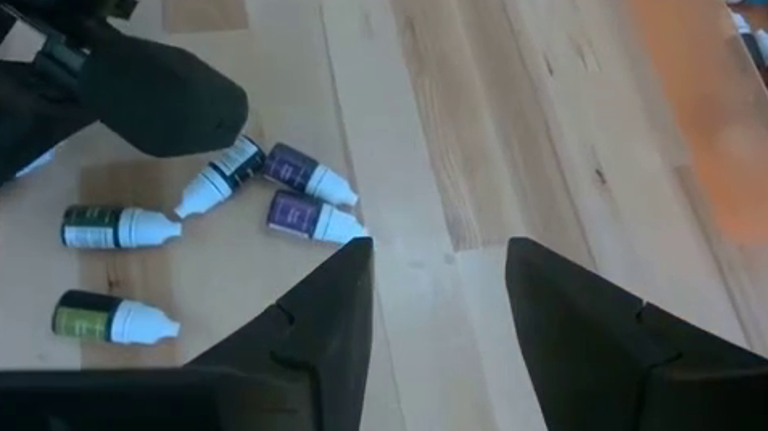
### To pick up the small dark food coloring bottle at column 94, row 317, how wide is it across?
Best guess: 1.7 cm.

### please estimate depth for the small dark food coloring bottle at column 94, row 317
About 21.3 cm from the camera.

